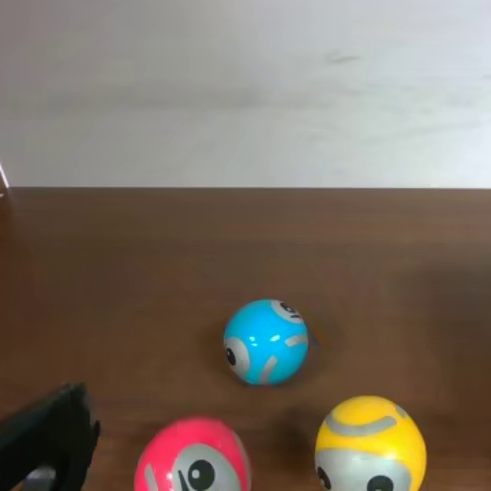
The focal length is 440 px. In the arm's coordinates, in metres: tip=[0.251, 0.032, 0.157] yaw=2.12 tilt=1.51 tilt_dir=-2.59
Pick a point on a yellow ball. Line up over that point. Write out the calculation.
Yellow ball: at (370, 449)
Spot straight below the gripper: below the image
Error right in the image ≈ 0.026 m
Error up in the image ≈ 0.071 m
Image right, in the arm's axes = (cos(yaw), sin(yaw)) = (cos(2.12), sin(2.12)) = (-0.522, 0.853)
Image up, in the arm's axes = (-sin(yaw), cos(yaw)) = (-0.853, -0.522)
Move = error right · image right + error up · image up = 0.026 · (-0.522, 0.853) + 0.071 · (-0.853, -0.522) = (-0.074, -0.015) m
Target = tip + move = (0.251, 0.032) + (-0.074, -0.015) = (0.177, 0.017) m
Length of the move = √((-0.074)² + (-0.015)²) = 0.076 m
Lined up before the move (within 0.02 m)? 0.076 ≥ 0.02, so no
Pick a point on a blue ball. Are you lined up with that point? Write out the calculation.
Blue ball: at (268, 333)
Spot straight below the gripper: below the image
Error right in the image ≈ -0.031 m
Error up in the image ≈ 0.161 m
Image right, in the arm's axes = (cos(yaw), sin(yaw)) = (cos(2.12), sin(2.12)) = (-0.522, 0.853)
Image up, in the arm's axes = (-sin(yaw), cos(yaw)) = (-0.853, -0.522)
Move = error right · image right + error up · image up = -0.031 · (-0.522, 0.853) + 0.161 · (-0.853, -0.522) = (-0.121, -0.110) m
Target = tip + move = (0.251, 0.032) + (-0.121, -0.110) = (0.130, -0.078) m
Length of the move = √((-0.121)² + (-0.110)²) = 0.164 m
Lined up (within 0.02 m)? 0.164 ≥ 0.02, so no
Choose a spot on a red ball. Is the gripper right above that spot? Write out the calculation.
Red ball: at (194, 456)
Spot straight below the gripper: below the image
Error right in the image ≈ -0.058 m
Error up in the image ≈ 0.066 m
Image right, in the arm's axes = (cos(yaw), sin(yaw)) = (cos(2.12), sin(2.12)) = (-0.522, 0.853)
Image up, in the arm's axes = (-sin(yaw), cos(yaw)) = (-0.853, -0.522)
Move = error right · image right + error up · image up = -0.058 · (-0.522, 0.853) + 0.066 · (-0.853, -0.522) = (-0.026, -0.084) m
Target = tip + move = (0.251, 0.032) + (-0.026, -0.084) = (0.225, -0.052) m
Length of the move = √((-0.026)² + (-0.084)²) = 0.088 m
Lined up (within 0.02 m)? 0.088 ≥ 0.02, so no
